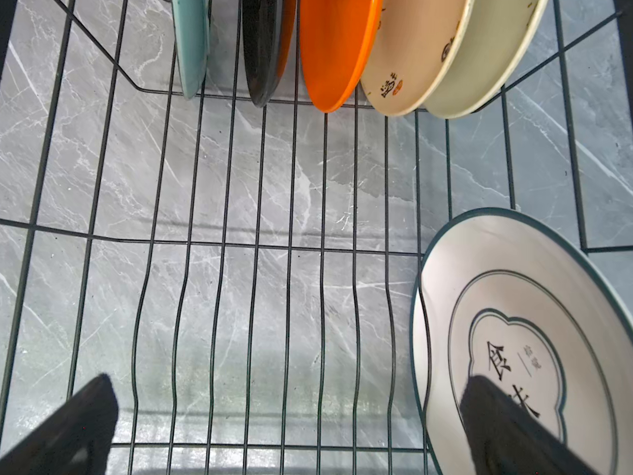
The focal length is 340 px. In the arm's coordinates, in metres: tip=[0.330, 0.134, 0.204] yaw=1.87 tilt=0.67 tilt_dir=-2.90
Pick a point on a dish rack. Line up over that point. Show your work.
Dish rack: pixel (365, 295)
Going straight down, the gripper lands at: (279, 313)
Error right in the picture ≈ 0.073 m
Error up in the picture ≈ 0.013 m
Picture right, in the arm's axes = (cos(yaw), sin(yaw)) = (cos(1.87), sin(1.87)) = (-0.295, 0.956)
Picture up, in the arm's axes = (-sin(yaw), cos(yaw)) = (-0.956, -0.295)
Move = error right * picture right + error up * picture up = 0.073 * (-0.295, 0.956) + 0.013 * (-0.956, -0.295) = (-0.034, 0.066) m
Goal = tip + move = (0.330, 0.134) + (-0.034, 0.066) = (0.296, 0.200) m
Distance to move = sqrt((-0.034)^2 + 0.066^2) = 0.074 m
Lined up before moving (within 0.02 m)? 0.074 >= 0.02, so no
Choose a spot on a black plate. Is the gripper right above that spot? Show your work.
Black plate: pixel (277, 28)
Going straight down, the gripper lands at: (279, 313)
Error right in the picture ≈ -0.003 m
Error up in the picture ≈ 0.159 m
Picture right, in the arm's axes = (cos(yaw), sin(yaw)) = (cos(1.87), sin(1.87)) = (-0.295, 0.956)
Picture up, in the arm's axes = (-sin(yaw), cos(yaw)) = (-0.956, -0.295)
Move = error right * picture right + error up * picture up = -0.003 * (-0.295, 0.956) + 0.159 * (-0.956, -0.295) = (-0.151, -0.050) m
Goal = tip + move = (0.330, 0.134) + (-0.151, -0.050) = (0.179, 0.084) m
Distance to move = sqrt((-0.151)^2 + (-0.050)^2) = 0.159 m
Lined up (within 0.02 m)? 0.159 >= 0.02, so no
